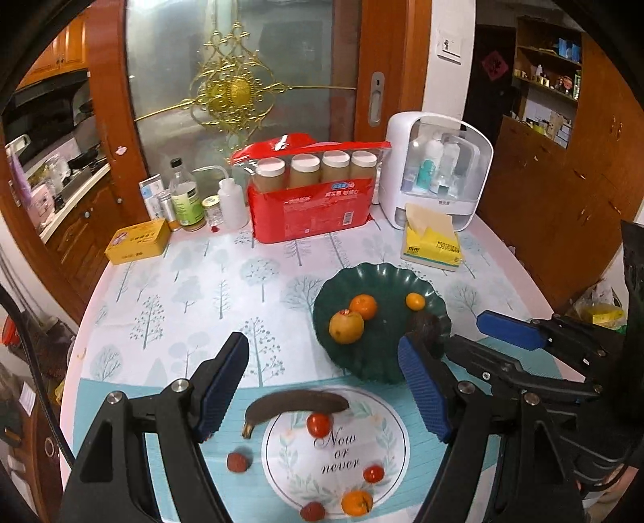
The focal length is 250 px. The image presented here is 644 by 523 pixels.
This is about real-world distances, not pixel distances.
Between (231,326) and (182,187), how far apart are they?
0.37 meters

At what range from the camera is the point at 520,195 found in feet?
4.85

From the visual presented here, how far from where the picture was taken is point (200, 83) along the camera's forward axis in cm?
42.5

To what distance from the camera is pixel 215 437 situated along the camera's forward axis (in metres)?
0.27

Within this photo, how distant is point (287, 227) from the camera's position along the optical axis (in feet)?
1.74

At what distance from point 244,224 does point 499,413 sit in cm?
62.7

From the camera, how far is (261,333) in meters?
0.40

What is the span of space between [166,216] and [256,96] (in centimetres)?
39.3

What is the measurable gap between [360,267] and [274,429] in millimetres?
325

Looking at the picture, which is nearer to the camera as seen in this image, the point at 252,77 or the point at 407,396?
the point at 407,396

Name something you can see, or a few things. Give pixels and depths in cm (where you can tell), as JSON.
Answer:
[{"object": "yellow tissue pack", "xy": [433, 241], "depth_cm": 48.9}, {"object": "table", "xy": [169, 282], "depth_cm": 47.0}, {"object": "mandarin", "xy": [357, 502]}, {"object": "yellow tin", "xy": [139, 241], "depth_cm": 49.7}, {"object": "cherry tomato", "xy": [319, 425], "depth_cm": 27.8}]

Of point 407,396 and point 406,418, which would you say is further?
point 407,396

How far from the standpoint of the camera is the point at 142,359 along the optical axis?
0.34 meters

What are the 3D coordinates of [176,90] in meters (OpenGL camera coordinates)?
(-0.363, 0.459, -0.418)

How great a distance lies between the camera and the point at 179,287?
18.19 inches

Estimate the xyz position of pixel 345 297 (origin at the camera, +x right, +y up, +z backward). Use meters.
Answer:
(0.045, -0.045, -0.448)

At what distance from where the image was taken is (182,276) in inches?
19.05

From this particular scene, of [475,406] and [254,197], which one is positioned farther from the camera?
[254,197]
